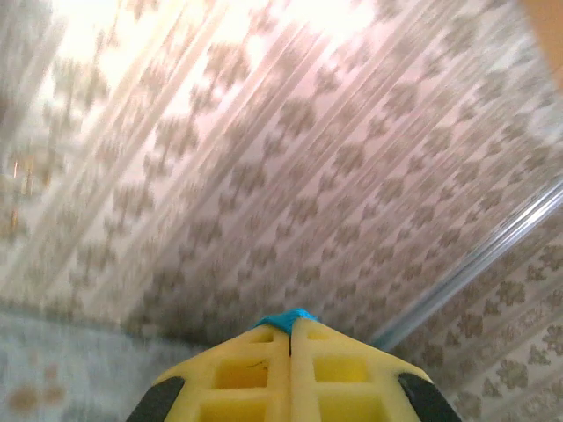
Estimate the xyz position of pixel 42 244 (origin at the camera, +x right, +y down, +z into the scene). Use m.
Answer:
(-0.399, 0.055, 0.559)

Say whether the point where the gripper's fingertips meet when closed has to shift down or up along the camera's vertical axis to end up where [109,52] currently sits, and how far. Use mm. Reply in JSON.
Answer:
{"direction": "up", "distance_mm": 238}

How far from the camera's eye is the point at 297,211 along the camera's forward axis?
2.238 feet

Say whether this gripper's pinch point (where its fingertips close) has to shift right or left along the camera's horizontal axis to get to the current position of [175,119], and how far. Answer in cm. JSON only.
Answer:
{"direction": "left", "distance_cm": 16.4}

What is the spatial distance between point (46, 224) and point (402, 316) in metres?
0.933

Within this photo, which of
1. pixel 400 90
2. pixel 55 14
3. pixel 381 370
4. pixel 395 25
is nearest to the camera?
pixel 381 370

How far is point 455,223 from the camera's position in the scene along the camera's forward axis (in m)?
0.854

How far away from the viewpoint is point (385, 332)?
3.452 ft

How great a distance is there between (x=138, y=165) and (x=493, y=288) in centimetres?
91.0

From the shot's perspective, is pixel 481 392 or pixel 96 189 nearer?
pixel 96 189

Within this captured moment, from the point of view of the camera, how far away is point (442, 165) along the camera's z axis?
72.7cm

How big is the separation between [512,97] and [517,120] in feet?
0.217

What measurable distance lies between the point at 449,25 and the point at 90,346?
2.783 ft

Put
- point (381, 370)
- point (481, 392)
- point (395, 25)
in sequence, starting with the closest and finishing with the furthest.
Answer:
1. point (381, 370)
2. point (395, 25)
3. point (481, 392)

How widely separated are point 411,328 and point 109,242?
33.85 inches

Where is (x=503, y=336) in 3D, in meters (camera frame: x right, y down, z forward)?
(0.547, 0.312, 0.847)

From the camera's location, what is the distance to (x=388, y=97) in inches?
23.32

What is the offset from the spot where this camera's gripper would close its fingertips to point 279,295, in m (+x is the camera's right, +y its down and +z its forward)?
(-0.014, 0.166, 0.723)

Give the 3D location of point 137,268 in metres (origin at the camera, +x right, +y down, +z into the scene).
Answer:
(-0.278, 0.108, 0.645)

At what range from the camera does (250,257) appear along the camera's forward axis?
2.350ft

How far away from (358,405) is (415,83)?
63.0 cm

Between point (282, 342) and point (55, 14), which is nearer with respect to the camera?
point (282, 342)

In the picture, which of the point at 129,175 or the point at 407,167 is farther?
the point at 407,167

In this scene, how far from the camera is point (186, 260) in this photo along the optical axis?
2.198ft

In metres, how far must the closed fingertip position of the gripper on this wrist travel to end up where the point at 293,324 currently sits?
0.010

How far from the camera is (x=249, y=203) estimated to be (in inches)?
25.10

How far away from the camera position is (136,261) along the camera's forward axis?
2.084 feet
